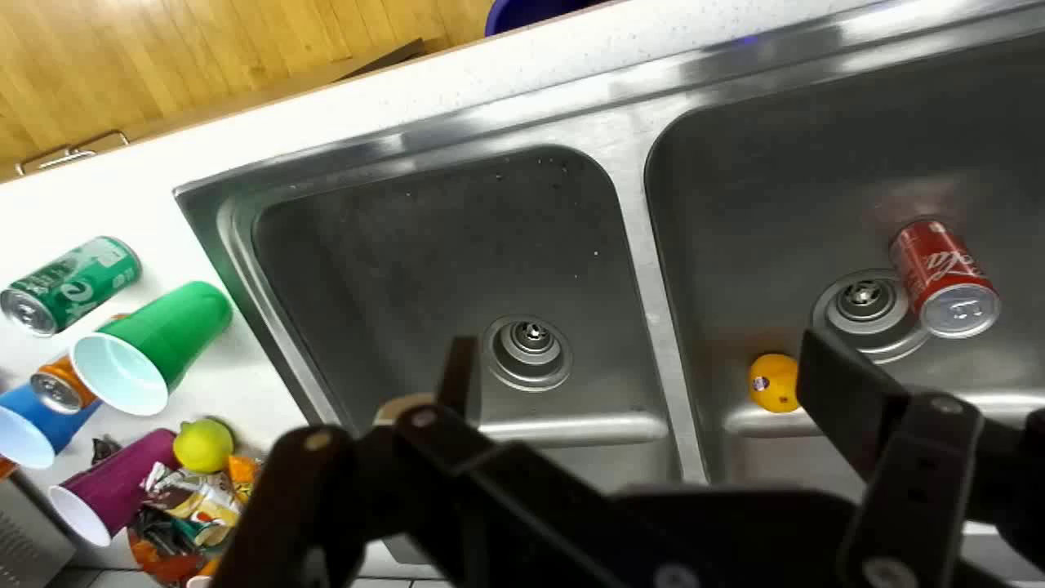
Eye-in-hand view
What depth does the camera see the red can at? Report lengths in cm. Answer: 47.8 centimetres
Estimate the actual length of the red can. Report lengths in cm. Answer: 11.4 centimetres
